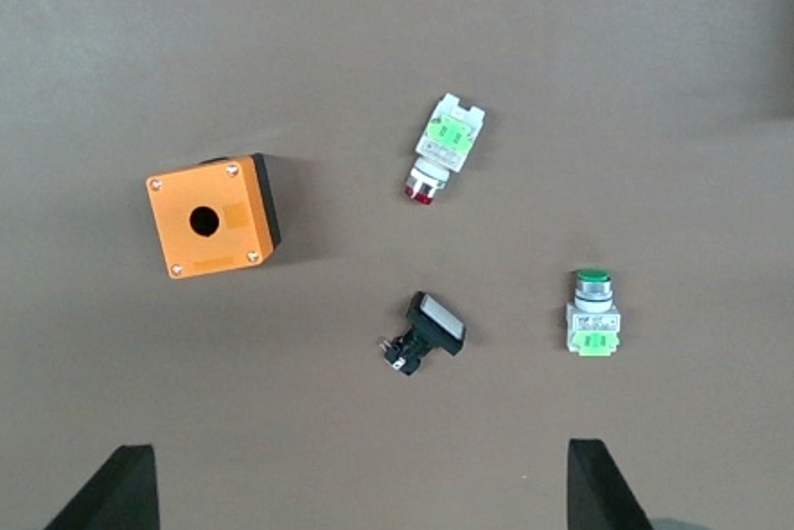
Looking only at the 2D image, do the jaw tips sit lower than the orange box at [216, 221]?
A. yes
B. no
A.
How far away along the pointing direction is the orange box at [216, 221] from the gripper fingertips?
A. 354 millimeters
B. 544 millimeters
A.
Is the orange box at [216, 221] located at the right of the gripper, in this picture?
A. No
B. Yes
A.
